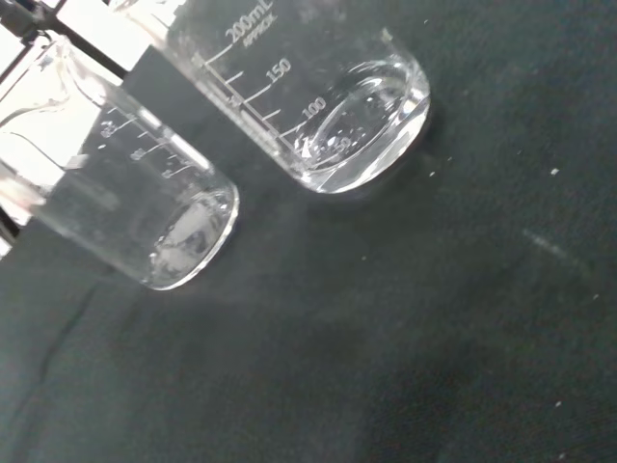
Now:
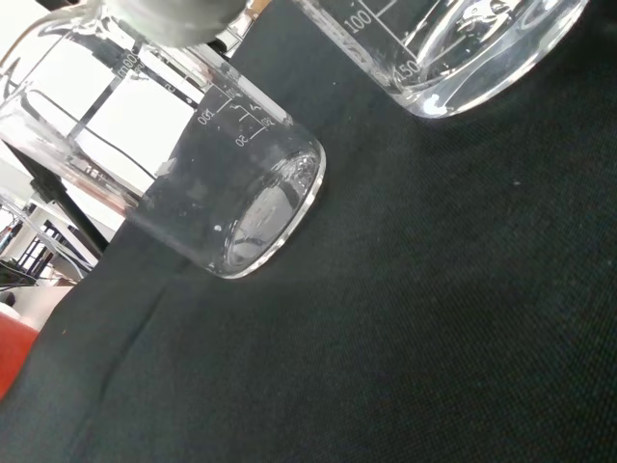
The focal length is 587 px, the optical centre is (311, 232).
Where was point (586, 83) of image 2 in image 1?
[408, 196]
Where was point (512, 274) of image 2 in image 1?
[355, 320]
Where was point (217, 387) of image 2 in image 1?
[154, 378]
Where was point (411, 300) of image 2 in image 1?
[296, 329]
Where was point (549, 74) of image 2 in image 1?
[390, 181]
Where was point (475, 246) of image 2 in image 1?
[337, 297]
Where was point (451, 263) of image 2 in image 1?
[322, 307]
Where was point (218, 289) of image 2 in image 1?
[148, 297]
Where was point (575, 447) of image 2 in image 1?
[373, 425]
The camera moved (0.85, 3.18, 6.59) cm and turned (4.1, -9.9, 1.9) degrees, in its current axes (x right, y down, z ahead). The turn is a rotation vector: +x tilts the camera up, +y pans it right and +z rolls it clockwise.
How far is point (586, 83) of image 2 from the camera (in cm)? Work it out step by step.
In image 1: (408, 196)
Lens distortion: small
Without the rotation = (408, 196) rotated by (-4.1, 9.9, -1.9) degrees = (515, 232)
Parallax in y = 232 - 83 = 149 px
Pixels from centre = 232 - 232 = 0 px
Depth = (focal length · move down - pixels from centre · move ahead) / parallax = (587 · 3.18 - 0 · 6.59) / 149 = (1866.66 - 0) / 149 = 1866.66 / 149 = 12.5 cm
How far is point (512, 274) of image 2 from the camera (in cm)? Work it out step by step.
In image 1: (355, 320)
Lens distortion: small
Without the rotation = (355, 320) rotated by (-4.1, 9.9, -1.9) degrees = (465, 364)
Parallax in y = 364 - 274 = 90 px
Pixels from centre = 364 - 232 = 132 px
Depth = (focal length · move down - pixels from centre · move ahead) / parallax = (587 · 3.18 - 132 · 6.59) / 90 = (1866.66 - 869.88) / 90 = 996.78 / 90 = 11.1 cm
